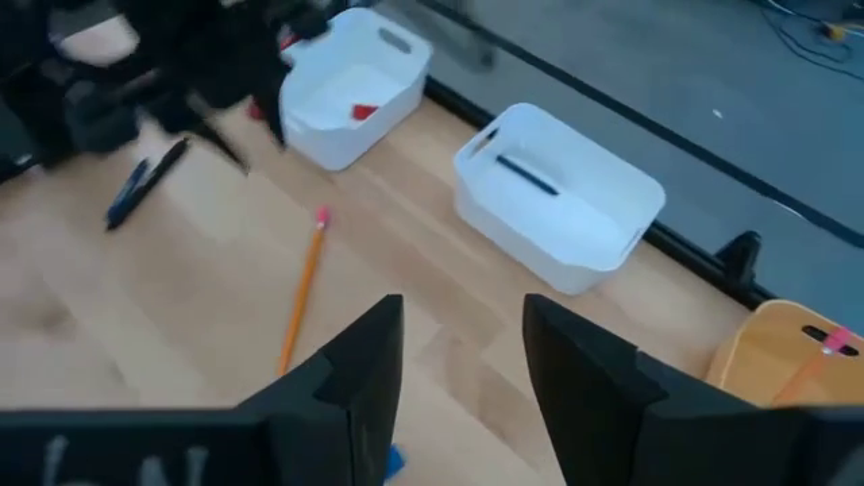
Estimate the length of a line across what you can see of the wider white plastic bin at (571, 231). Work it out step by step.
Real size ≈ 15.6 cm
Edges: (508, 253), (589, 139)
Apparent size = √((589 - 508)² + (253 - 139)²) = 140 px
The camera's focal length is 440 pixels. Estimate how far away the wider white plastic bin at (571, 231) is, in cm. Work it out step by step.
Depth = focal length × real size / apparent size = 440 × 15.6 / 140 = 49.0 cm
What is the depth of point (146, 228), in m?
0.487
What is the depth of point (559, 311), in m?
0.097
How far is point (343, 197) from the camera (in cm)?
52.4
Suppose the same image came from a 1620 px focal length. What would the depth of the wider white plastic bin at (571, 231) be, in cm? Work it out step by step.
Depth = focal length × real size / apparent size = 1620 × 15.6 / 140 = 180.5 cm
